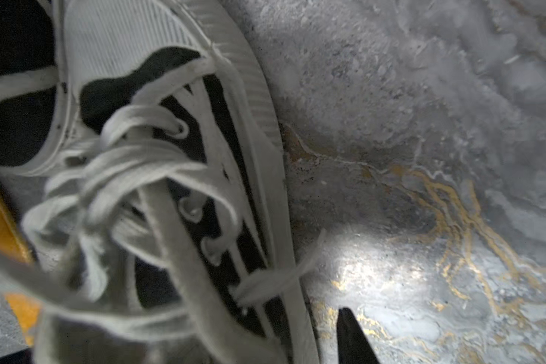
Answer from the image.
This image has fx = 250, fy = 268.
How much higher or lower than the tool line is the shoe located at [168, 68], as seen by the wrist camera? No need to be exact.
up by 0.08 meters
How far do I need to slide sideways to line up with the shoe located at [168, 68]? No need to be exact.
left by 0.06 meters
Is the gripper going to be short of the shoe located at [168, 68] even after moving 0.07 meters in the direction it points? Return a boolean.
false
